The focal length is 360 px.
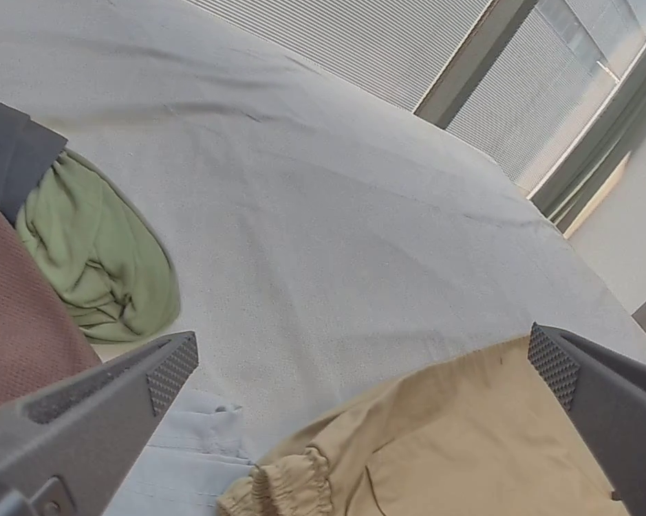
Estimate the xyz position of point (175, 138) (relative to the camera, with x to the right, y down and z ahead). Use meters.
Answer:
(-0.175, -0.131, 0.383)

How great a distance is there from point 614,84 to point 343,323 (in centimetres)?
216.5

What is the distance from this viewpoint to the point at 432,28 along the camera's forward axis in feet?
3.763

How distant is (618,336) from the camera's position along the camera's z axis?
2.340ft

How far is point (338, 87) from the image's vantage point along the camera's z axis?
967 millimetres

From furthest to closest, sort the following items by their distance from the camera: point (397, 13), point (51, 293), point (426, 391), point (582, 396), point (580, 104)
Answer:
point (580, 104) → point (397, 13) → point (426, 391) → point (51, 293) → point (582, 396)

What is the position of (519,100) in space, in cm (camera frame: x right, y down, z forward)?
(93.8, -70.7, 141.3)

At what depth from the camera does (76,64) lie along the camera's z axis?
13.82 inches

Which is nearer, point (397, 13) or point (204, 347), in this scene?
point (204, 347)

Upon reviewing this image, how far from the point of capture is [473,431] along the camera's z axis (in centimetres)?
30.8

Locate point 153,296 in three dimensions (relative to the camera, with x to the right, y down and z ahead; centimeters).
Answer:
(-11.4, 3.0, 23.7)

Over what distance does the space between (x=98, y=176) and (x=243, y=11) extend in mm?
993

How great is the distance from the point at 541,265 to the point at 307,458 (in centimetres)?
79.9

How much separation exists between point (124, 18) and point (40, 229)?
54.6 centimetres

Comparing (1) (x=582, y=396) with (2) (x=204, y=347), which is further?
(2) (x=204, y=347)

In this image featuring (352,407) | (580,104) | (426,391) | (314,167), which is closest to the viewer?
(352,407)

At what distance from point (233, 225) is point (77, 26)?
41.6 centimetres

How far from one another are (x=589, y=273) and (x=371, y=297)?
102.2 centimetres

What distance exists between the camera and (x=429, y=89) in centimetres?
136.8

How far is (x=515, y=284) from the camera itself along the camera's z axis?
0.614m

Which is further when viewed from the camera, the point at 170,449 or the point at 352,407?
the point at 352,407

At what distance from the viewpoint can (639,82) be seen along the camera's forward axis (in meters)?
1.288

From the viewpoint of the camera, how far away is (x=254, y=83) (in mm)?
629
